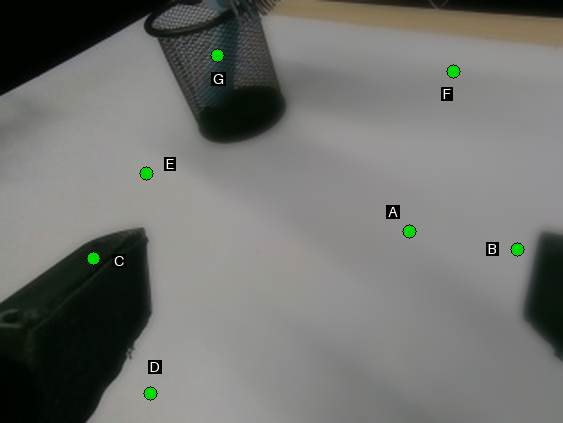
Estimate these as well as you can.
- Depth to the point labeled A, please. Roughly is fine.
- 222 millimeters
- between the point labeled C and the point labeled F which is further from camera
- the point labeled F
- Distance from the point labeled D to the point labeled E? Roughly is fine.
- 192 millimeters
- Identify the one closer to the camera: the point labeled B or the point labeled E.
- the point labeled B
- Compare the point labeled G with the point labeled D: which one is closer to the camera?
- the point labeled D
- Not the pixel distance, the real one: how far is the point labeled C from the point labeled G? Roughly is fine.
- 244 millimeters
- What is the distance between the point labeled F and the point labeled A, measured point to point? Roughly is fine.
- 178 millimeters
